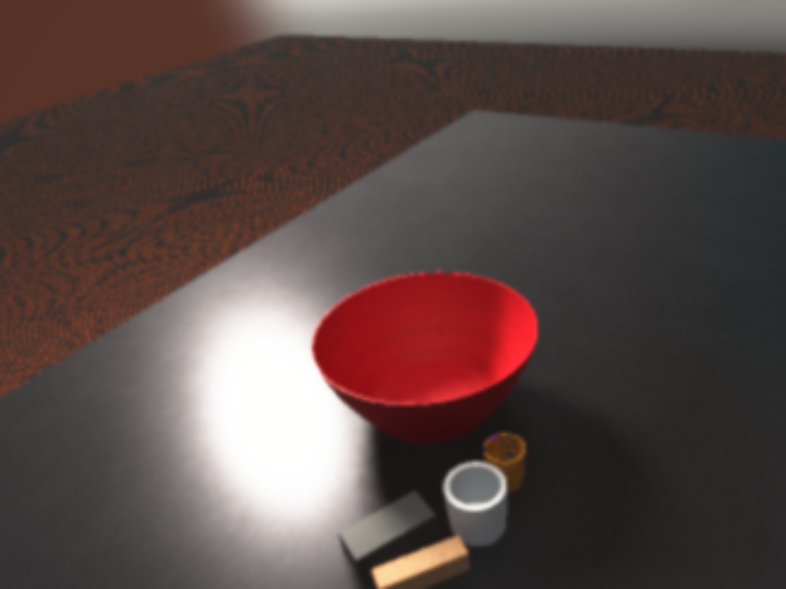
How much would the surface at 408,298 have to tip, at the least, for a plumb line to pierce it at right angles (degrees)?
68
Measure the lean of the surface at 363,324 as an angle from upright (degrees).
25
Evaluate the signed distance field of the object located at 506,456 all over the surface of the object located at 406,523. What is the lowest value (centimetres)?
5.9
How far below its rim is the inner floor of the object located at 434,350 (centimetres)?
8.0
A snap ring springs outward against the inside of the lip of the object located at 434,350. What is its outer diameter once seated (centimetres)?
19.7
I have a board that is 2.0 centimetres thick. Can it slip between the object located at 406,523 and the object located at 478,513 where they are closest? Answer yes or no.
No
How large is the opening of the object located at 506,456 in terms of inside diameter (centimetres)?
3.0
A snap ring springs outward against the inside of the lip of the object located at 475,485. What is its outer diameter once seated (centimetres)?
3.9
